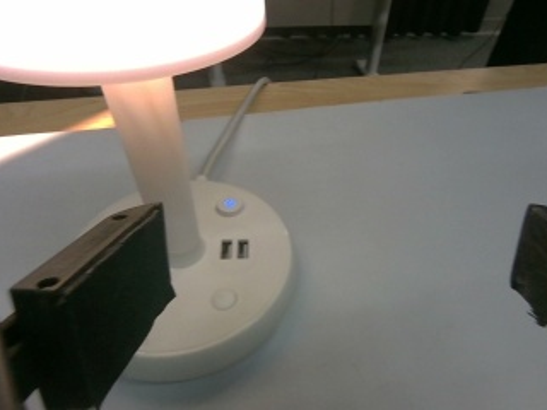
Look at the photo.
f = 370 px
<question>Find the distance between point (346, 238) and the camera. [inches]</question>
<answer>9.6</answer>
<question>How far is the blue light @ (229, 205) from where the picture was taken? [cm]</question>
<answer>22.1</answer>
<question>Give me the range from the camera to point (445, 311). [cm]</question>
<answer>20.4</answer>
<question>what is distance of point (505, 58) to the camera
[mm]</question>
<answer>1183</answer>
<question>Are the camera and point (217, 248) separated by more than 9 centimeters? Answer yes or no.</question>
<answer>Yes</answer>
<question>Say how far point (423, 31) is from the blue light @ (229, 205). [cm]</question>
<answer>199.8</answer>
